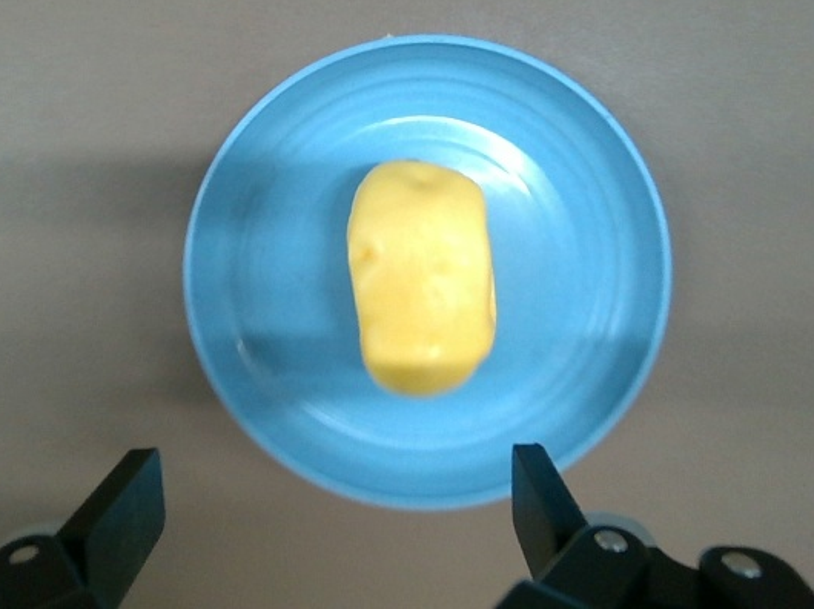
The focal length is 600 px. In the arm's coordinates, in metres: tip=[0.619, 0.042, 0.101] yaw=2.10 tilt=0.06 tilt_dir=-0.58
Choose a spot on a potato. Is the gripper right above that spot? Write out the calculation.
Potato: at (424, 273)
Going straight down, the gripper lands at: (362, 346)
Gap right in the picture ≈ 0.025 m
Gap up in the picture ≈ 0.041 m
Picture right, in the arm's axes = (cos(yaw), sin(yaw)) = (cos(2.10), sin(2.10)) = (-0.505, 0.863)
Picture up, in the arm's axes = (-sin(yaw), cos(yaw)) = (-0.863, -0.505)
Move = gap right × picture right + gap up × picture up = 0.025 × (-0.505, 0.863) + 0.041 × (-0.863, -0.505) = (-0.048, 0.001) m
Target = tip + move = (0.619, 0.042) + (-0.048, 0.001) = (0.571, 0.043) m
Length of the move = √((-0.048)² + 0.001²) = 0.048 m
Lined up (within 0.02 m)? 0.048 ≥ 0.02, so no
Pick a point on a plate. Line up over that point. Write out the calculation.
Plate: at (251, 319)
Going straight down, the gripper lands at: (362, 346)
Gap right in the picture ≈ -0.048 m
Gap up in the picture ≈ 0.013 m
Picture right, in the arm's axes = (cos(yaw), sin(yaw)) = (cos(2.10), sin(2.10)) = (-0.505, 0.863)
Picture up, in the arm's axes = (-sin(yaw), cos(yaw)) = (-0.863, -0.505)
Move = gap right × picture right + gap up × picture up = -0.048 × (-0.505, 0.863) + 0.013 × (-0.863, -0.505) = (0.013, -0.048) m
Target = tip + move = (0.619, 0.042) + (0.013, -0.048) = (0.632, -0.006) m
Length of the move = √(0.013² + (-0.048)²) = 0.050 m
Lined up to begin with (within 0.02 m)? 0.050 ≥ 0.02, so no
